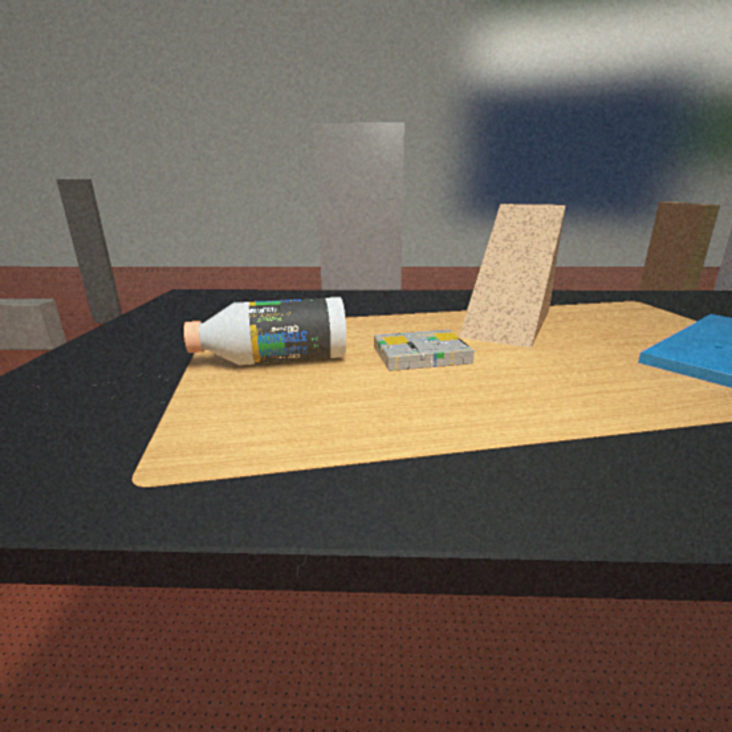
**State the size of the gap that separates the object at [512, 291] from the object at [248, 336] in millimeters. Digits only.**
143

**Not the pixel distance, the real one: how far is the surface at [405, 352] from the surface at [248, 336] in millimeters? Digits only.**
150

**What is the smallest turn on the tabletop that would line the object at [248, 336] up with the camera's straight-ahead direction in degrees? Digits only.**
79

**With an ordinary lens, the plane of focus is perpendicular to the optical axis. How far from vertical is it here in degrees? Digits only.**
22

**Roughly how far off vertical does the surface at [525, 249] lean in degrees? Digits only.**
50

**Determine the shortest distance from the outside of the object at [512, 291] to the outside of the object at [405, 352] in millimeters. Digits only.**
22

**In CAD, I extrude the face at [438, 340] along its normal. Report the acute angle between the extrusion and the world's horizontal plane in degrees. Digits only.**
90

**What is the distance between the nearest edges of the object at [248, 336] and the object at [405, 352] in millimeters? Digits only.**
37

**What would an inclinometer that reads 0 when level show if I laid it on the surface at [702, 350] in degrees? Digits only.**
0

